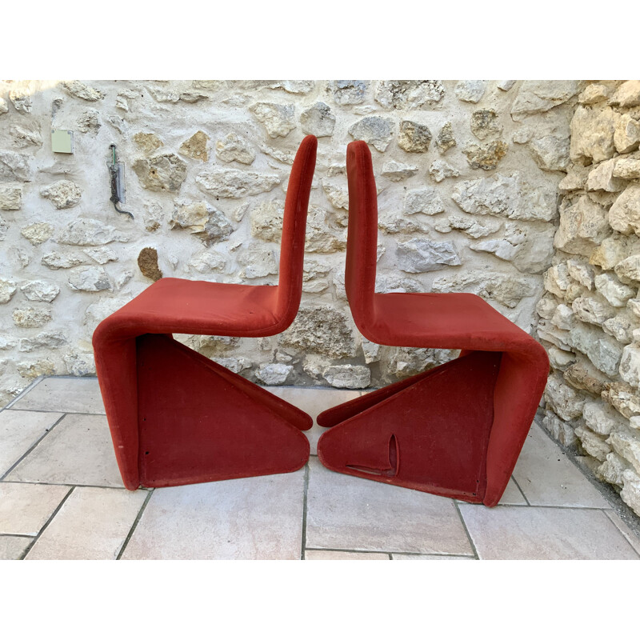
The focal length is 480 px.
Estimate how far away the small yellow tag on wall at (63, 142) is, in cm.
204.5
